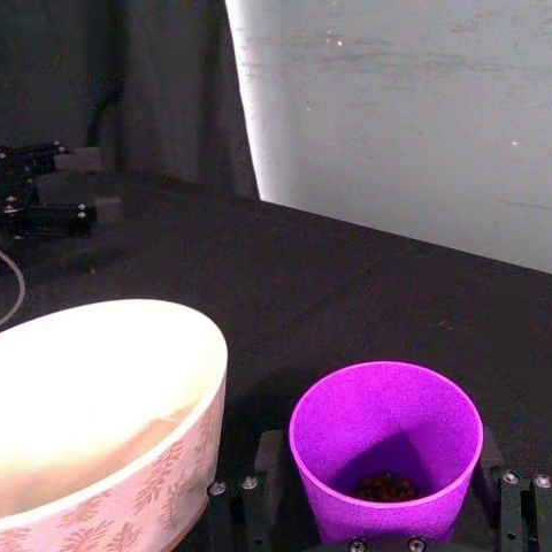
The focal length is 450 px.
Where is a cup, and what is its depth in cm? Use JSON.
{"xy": [385, 443], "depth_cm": 17.0}
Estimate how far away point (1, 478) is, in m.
0.212
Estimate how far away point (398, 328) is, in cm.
34.9
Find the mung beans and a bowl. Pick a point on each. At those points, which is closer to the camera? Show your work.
Mung beans: pixel (385, 487), depth ≈ 17.0 cm
Bowl: pixel (102, 391), depth ≈ 25.1 cm
Compare the depths: 17.0 < 25.1
Closer to the camera: mung beans
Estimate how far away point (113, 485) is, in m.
0.144
